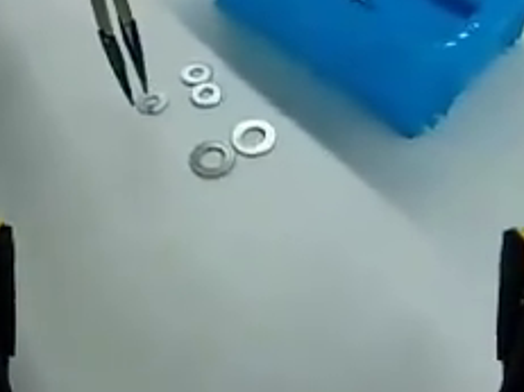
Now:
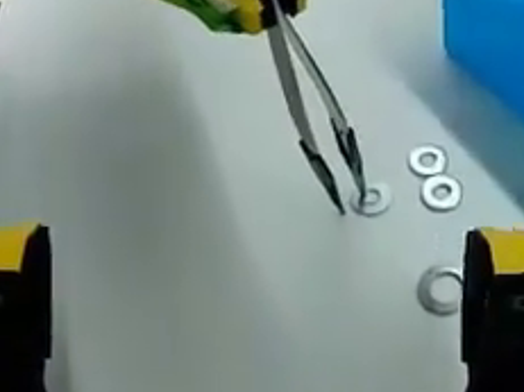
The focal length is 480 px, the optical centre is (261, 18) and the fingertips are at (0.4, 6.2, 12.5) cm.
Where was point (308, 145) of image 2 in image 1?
[105, 31]
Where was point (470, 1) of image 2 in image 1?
out of view
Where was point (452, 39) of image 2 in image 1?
out of view
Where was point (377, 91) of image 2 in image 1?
[159, 26]
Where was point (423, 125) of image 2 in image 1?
[192, 49]
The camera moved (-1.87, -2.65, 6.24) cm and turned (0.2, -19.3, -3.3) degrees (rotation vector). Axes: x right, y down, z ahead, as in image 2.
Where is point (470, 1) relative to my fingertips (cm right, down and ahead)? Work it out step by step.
Same point in image 1: out of view, so can't triangulate
Depth ≈ 17.9 cm
Right of the camera ≈ 8.4 cm
Down from the camera ≈ -0.7 cm
Offset = (right, down, depth) − fingertips = (8.4, -0.7, 17.9) − (0.4, 6.2, 12.5) = (8.0, -6.9, 5.4) cm
Between the fingers? no
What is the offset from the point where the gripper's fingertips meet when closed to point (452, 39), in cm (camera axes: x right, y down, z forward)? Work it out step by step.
Same point in image 1: out of view, so can't triangulate
Depth ≈ 20.7 cm
Right of the camera ≈ 8.7 cm
Down from the camera ≈ 1.0 cm
Offset = (right, down, depth) − fingertips = (8.7, 1.0, 20.7) − (0.4, 6.2, 12.5) = (8.3, -5.2, 8.2) cm
Between the fingers? no
